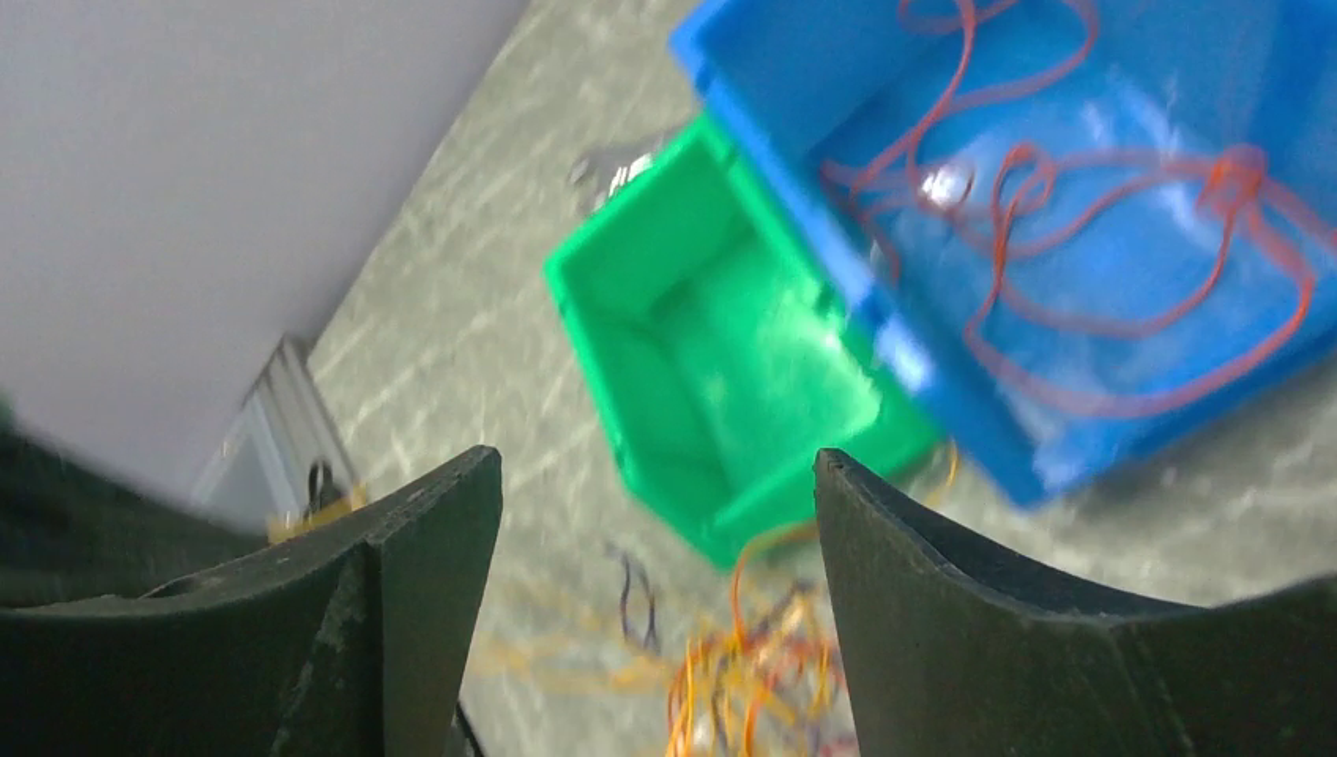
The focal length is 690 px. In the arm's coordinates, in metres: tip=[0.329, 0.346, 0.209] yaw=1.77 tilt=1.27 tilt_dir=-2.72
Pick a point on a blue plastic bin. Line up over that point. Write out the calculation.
Blue plastic bin: at (1210, 71)
Where the gripper would land: (917, 537)
Offset right in the picture ≈ 0.134 m
Offset up in the picture ≈ 0.146 m
Picture right, in the arm's axes = (cos(yaw), sin(yaw)) = (cos(1.77), sin(1.77)) = (-0.198, 0.980)
Picture up, in the arm's axes = (-sin(yaw), cos(yaw)) = (-0.980, -0.198)
Move = offset right × picture right + offset up × picture up = 0.134 × (-0.198, 0.980) + 0.146 × (-0.980, -0.198) = (-0.170, 0.102) m
Target = tip + move = (0.329, 0.346) + (-0.170, 0.102) = (0.159, 0.448) m
Length of the move = √((-0.170)² + 0.102²) = 0.198 m
Lined up to begin with (within 0.02 m)? 0.198 ≥ 0.02, so no
